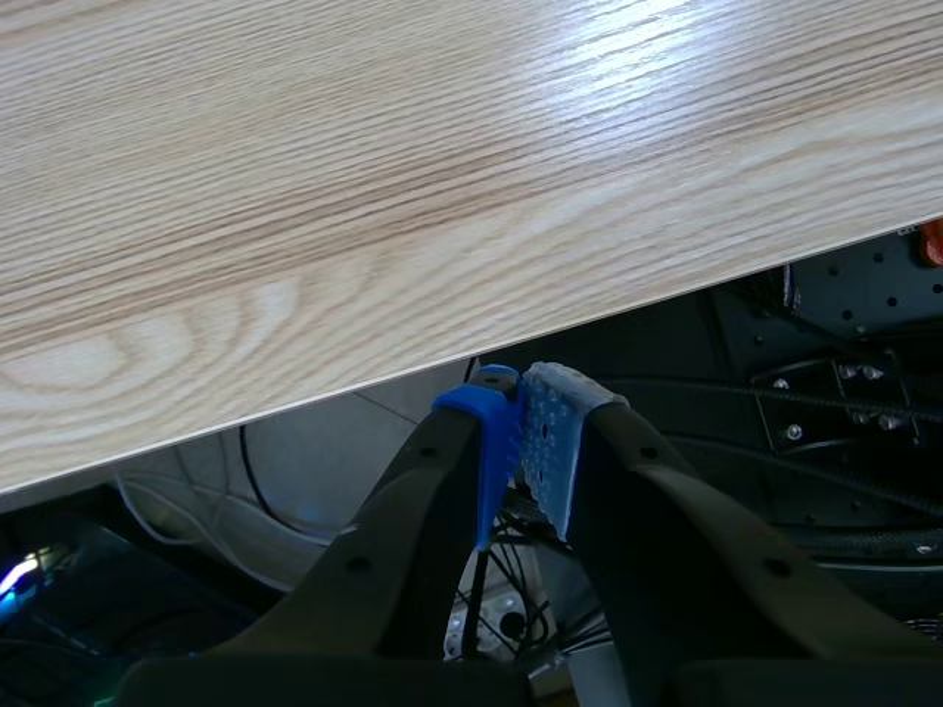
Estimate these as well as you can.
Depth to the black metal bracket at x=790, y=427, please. ~36.3 cm
